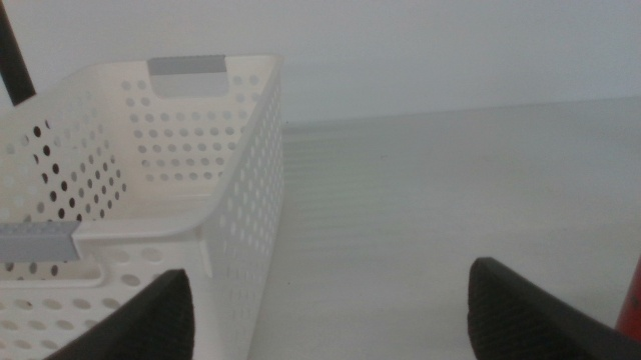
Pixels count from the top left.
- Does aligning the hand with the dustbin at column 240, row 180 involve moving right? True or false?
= false
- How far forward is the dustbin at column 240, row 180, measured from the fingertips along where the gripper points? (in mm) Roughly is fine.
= 140
